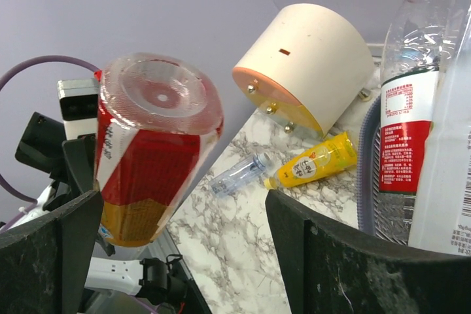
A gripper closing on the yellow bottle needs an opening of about 62 mm.
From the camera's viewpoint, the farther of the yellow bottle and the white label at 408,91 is the yellow bottle.
